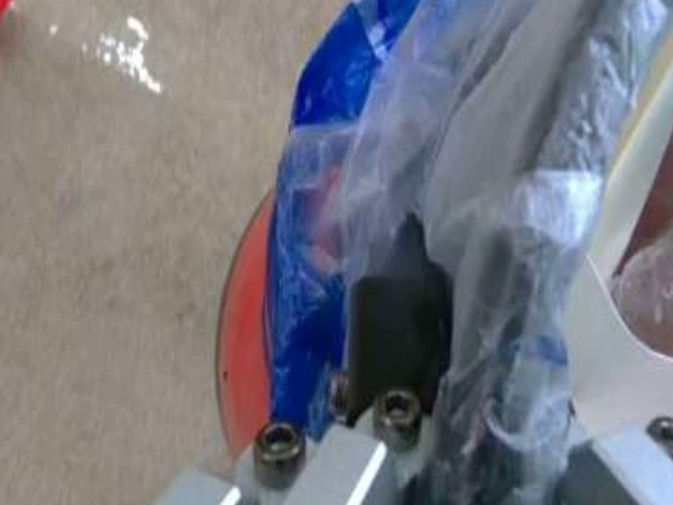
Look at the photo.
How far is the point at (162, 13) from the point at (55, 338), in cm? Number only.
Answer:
22.4
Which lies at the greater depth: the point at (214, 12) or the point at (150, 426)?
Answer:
point at (214, 12)
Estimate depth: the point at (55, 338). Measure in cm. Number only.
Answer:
41.4
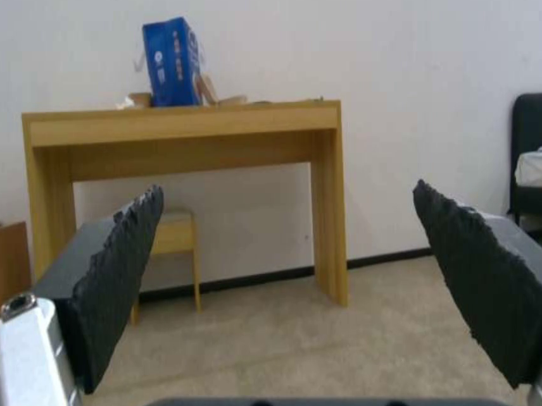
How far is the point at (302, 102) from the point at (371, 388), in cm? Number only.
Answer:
95.7
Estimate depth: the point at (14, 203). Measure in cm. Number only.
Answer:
160.5
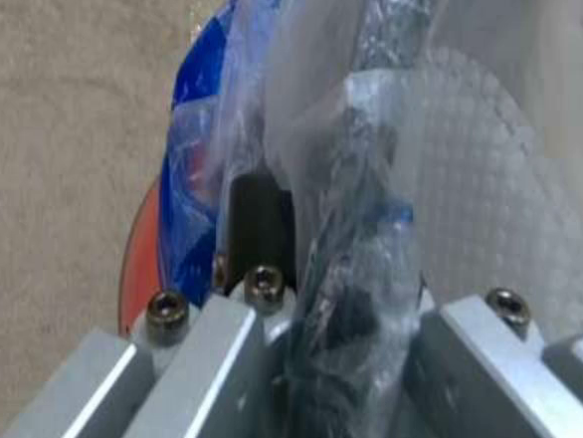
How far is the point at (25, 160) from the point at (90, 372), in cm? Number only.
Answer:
41.2
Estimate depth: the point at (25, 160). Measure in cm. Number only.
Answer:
42.9
